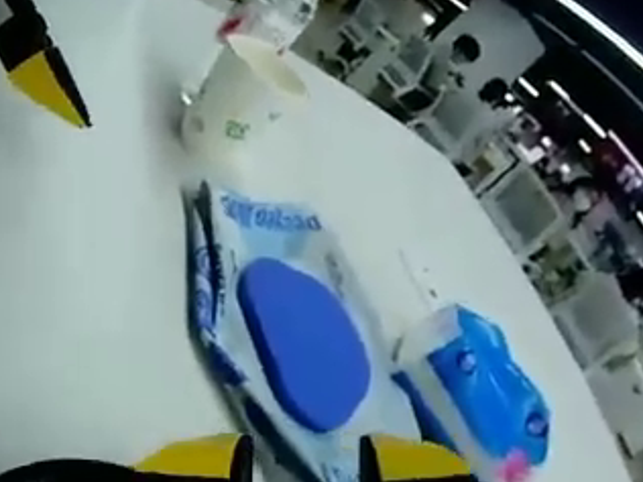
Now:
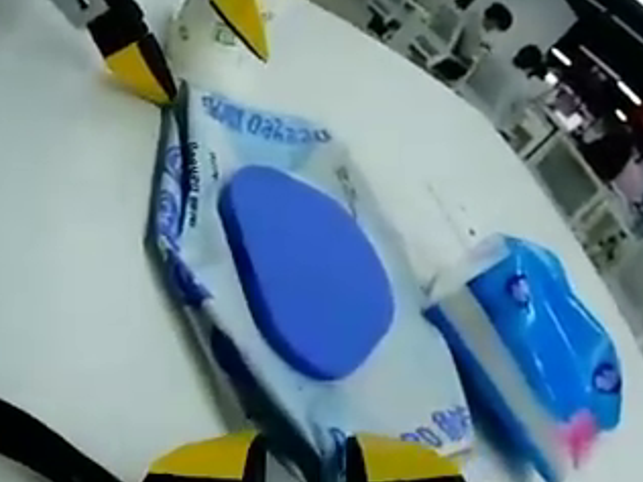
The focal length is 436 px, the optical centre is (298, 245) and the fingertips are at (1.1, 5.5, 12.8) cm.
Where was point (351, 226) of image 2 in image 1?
[337, 308]
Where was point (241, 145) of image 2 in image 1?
[250, 238]
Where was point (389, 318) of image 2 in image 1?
[367, 383]
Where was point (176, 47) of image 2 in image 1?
[191, 138]
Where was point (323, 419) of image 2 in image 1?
[327, 461]
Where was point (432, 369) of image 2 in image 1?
[399, 421]
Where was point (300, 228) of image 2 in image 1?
[300, 312]
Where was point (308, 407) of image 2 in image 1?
[316, 453]
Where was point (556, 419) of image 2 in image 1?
[494, 457]
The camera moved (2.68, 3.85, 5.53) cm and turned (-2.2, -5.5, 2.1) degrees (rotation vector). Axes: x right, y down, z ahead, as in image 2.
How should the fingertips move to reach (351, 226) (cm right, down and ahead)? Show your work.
Same point in image 1: (337, 308)
Lens distortion: small
With the camera's turn undone = (337, 308) rotated by (2.2, 5.5, -2.1) degrees = (381, 289)
Disparity in y = 289 - 226 = 63 px
Pixels from centre = 289 - 245 = 44 px
Depth = (focal length * move down - pixels from centre * move ahead) / disparity = (436 * 3.85 - 44 * 5.53) / 63 = (1678.6 - 243.32) / 63 = 1435.28 / 63 = 22.8 cm
Right of the camera = (x - centre x) * depth / focal length = (351 - 298) * 22.8 / 436 = 2.8 cm
Down from the camera = (y - centre y) * depth / focal length = (226 - 245) * 22.8 / 436 = -1.0 cm
Offset = (right, down, depth) - fingertips = (2.8, -1.0, 22.8) - (1.1, 5.5, 12.8) = (1.7, -6.5, 10.0) cm
Between the fingers? no
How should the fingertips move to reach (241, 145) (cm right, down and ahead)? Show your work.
Same point in image 1: (250, 238)
Lens distortion: small
With the camera's turn undone = (250, 238) rotated by (2.2, 5.5, -2.1) degrees = (291, 222)
Disparity in y = 222 - 145 = 77 px
Pixels from centre = 222 - 245 = -23 px
Depth = (focal length * move down - pixels from centre * move ahead) / disparity = (436 * 3.85 - (-23) * 5.53) / 77 = (1678.6 - (-127.19)) / 77 = 1805.79 / 77 = 23.5 cm
Right of the camera: about -3.2 cm
Down from the camera: about -5.5 cm
Offset = (right, down, depth) - fingertips = (-3.2, -5.5, 23.5) - (1.1, 5.5, 12.8) = (-4.3, -11.0, 10.7) cm
Between the fingers? no
